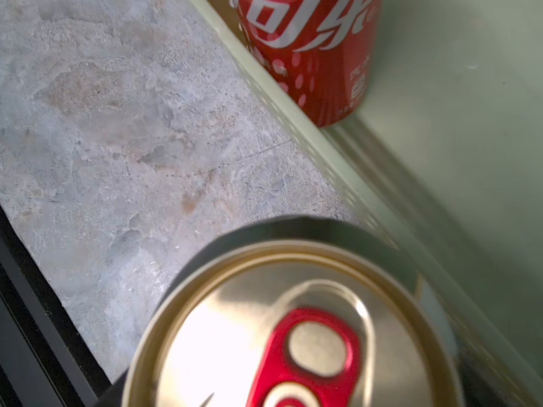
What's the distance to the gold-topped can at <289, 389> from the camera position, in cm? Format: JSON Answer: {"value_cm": 6.1}
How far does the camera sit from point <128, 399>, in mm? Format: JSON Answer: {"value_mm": 64}
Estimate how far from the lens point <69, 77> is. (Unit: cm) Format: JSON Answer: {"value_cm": 25.6}
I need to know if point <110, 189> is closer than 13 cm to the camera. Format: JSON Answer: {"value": false}
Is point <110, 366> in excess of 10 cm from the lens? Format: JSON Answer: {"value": true}
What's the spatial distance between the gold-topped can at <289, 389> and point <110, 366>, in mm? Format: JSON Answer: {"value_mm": 178}
